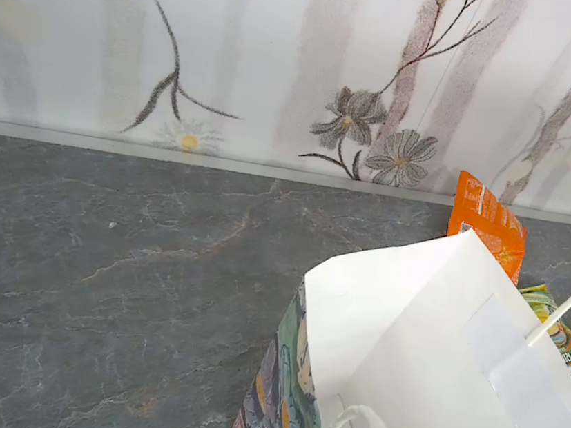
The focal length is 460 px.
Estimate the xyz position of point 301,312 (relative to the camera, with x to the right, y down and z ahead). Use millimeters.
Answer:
(9, 39, 199)

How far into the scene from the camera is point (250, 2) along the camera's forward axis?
0.48m

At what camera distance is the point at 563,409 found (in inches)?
7.82

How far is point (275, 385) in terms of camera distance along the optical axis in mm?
242

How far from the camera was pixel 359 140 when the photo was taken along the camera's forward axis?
0.61 meters

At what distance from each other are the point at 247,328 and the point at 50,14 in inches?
13.17

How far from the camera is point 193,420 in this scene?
1.391 feet

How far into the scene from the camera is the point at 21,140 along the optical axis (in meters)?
0.55

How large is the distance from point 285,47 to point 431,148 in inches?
9.42

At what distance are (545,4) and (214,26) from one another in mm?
356

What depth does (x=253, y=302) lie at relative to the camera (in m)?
0.50

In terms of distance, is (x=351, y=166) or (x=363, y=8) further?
(x=351, y=166)

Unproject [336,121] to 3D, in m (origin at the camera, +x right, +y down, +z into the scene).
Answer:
(0.071, -0.109, 0.589)

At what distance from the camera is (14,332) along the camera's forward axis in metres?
0.44

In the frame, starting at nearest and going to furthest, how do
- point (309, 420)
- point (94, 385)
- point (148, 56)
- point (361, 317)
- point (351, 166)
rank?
1. point (309, 420)
2. point (361, 317)
3. point (94, 385)
4. point (148, 56)
5. point (351, 166)

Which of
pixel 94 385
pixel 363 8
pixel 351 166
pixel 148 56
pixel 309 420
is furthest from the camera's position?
pixel 351 166

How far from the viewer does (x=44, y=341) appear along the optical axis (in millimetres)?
440

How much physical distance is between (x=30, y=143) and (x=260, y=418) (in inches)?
15.73

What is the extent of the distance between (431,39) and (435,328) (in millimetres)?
360

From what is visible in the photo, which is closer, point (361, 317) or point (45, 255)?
point (361, 317)

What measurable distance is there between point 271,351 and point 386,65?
1.249ft

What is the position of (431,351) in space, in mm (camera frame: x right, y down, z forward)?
(87, 76, 256)

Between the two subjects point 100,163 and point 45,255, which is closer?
point 45,255
